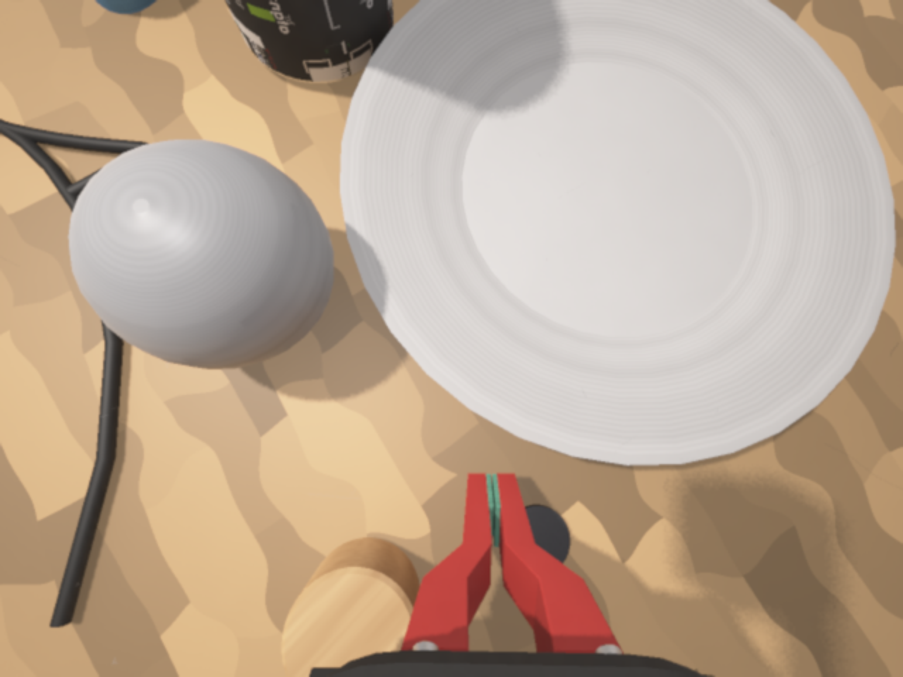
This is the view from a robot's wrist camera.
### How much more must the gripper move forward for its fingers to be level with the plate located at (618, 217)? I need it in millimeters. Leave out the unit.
64

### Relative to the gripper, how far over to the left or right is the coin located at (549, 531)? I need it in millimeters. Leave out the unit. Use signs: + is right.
22

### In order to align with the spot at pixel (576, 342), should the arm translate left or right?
right

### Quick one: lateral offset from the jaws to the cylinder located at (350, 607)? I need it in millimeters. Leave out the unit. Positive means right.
-42

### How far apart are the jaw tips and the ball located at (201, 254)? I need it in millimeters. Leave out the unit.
113

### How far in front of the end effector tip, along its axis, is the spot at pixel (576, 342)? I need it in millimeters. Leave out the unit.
33

